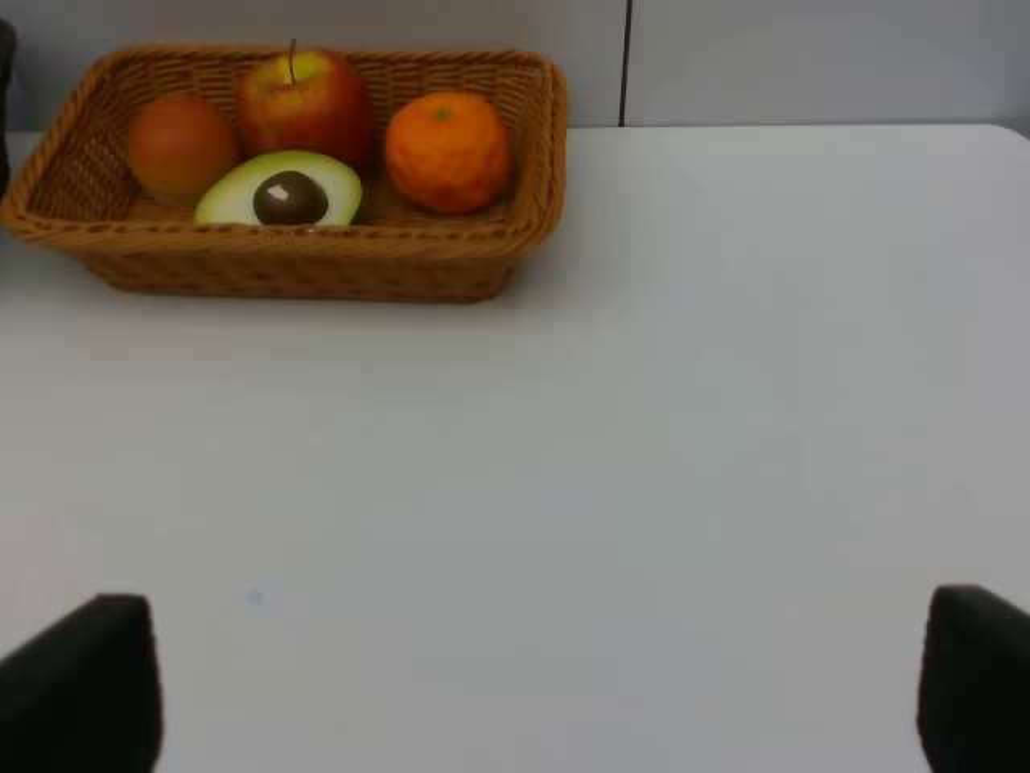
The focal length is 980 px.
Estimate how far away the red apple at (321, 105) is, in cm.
56.5
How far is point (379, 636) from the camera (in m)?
0.424
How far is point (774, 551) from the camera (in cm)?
45.5
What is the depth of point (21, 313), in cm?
55.6
